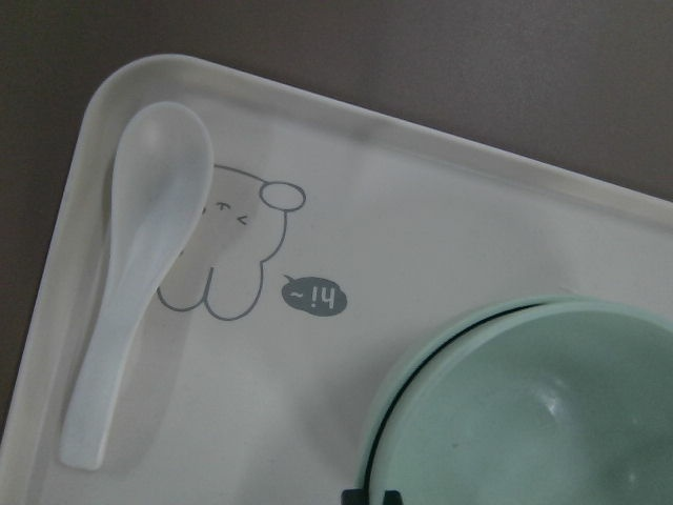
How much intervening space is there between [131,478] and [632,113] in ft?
0.902

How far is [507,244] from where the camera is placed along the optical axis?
220mm

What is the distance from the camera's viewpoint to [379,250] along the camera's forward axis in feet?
0.697

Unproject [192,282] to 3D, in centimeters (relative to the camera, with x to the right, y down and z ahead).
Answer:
(-5.9, 1.2, 20.1)

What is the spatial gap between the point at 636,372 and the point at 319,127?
157 mm

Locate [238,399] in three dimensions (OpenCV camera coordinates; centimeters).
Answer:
(-4.2, 6.1, 20.6)

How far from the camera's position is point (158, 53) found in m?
0.199

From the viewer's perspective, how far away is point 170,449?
20.3cm

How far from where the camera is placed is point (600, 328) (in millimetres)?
179

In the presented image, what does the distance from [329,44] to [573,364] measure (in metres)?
0.164

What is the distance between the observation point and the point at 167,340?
20.1 centimetres

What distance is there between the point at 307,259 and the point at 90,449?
112mm

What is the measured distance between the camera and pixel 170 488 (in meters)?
0.204

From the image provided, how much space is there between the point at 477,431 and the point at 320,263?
94 millimetres

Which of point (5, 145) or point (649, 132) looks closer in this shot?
point (5, 145)

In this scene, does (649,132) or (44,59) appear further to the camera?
(649,132)

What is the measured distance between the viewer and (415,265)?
0.215 meters

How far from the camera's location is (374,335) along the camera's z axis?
21.4 cm

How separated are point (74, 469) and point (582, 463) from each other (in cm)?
20.7

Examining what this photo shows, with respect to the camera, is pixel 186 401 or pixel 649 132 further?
pixel 649 132

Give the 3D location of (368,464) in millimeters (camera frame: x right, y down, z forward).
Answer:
(12, 81, 187)
